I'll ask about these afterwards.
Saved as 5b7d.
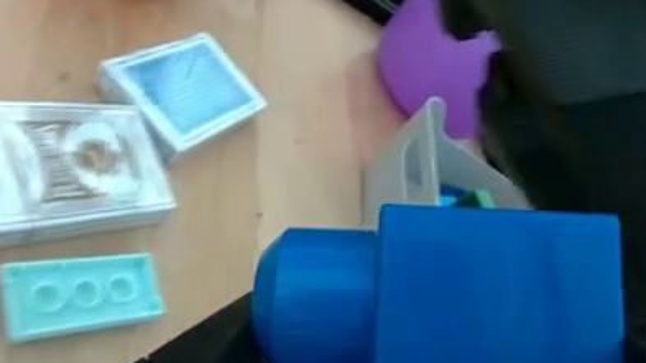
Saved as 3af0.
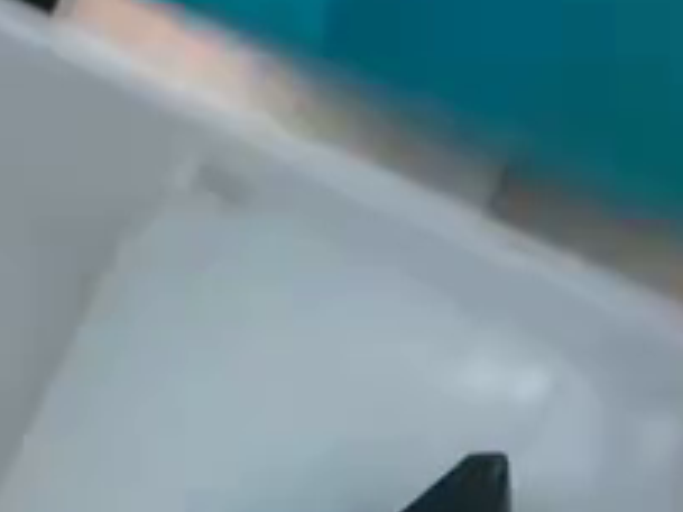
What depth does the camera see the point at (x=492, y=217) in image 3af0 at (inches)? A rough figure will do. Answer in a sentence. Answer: The camera is 9 inches from the point at (x=492, y=217) in image 3af0.
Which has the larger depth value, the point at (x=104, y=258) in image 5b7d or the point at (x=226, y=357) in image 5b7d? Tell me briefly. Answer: The point at (x=104, y=258) in image 5b7d is further.
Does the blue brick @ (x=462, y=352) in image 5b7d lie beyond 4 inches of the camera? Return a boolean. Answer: False
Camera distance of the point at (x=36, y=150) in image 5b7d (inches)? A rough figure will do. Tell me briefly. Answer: 10 inches from the camera.
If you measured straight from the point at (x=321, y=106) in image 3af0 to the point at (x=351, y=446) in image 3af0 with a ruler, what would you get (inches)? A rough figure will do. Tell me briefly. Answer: Best guess: 3 inches.
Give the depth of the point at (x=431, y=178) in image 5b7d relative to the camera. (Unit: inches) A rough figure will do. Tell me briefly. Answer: 14 inches or so.
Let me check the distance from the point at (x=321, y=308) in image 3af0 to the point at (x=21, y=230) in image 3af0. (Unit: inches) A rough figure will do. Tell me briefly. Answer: approx 2 inches
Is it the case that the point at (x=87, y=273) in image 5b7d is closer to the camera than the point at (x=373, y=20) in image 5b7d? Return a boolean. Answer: True
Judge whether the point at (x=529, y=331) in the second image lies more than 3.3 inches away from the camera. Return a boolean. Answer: True
